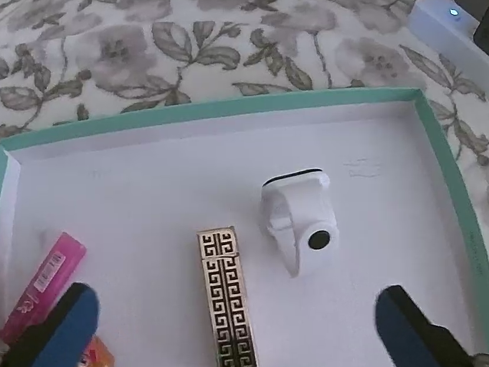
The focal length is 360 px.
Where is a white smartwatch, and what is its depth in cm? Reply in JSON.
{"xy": [301, 220], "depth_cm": 14.7}
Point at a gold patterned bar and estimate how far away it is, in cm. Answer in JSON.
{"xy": [227, 305], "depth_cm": 17.2}
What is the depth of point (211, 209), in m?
0.21
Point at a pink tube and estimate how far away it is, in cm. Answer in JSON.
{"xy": [45, 287], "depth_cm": 18.2}
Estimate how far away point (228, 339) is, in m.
0.17
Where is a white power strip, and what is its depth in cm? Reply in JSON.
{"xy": [463, 40], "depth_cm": 24.2}
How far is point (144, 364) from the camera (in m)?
0.17
